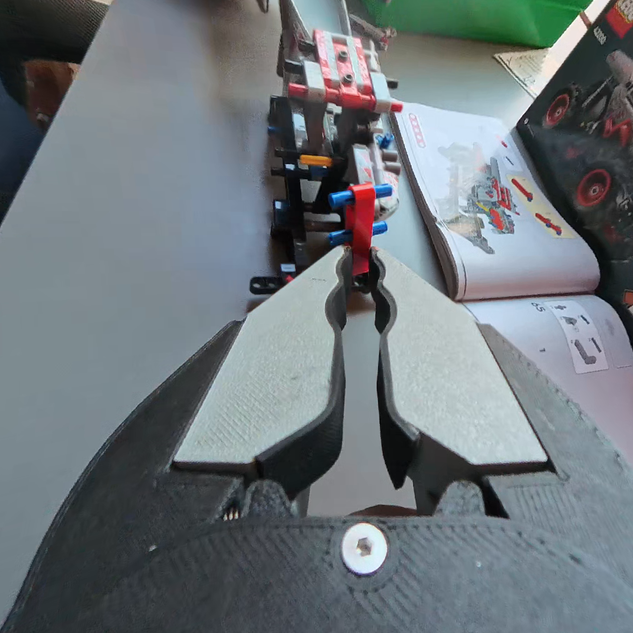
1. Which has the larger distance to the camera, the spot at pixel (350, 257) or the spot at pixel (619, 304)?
the spot at pixel (619, 304)
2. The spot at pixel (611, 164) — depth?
25.1 cm
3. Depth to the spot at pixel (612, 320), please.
24.7 cm
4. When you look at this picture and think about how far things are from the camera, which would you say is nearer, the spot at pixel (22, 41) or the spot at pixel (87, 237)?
the spot at pixel (87, 237)
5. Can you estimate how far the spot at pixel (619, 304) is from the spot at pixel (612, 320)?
1.7 cm
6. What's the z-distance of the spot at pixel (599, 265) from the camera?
26.6 cm
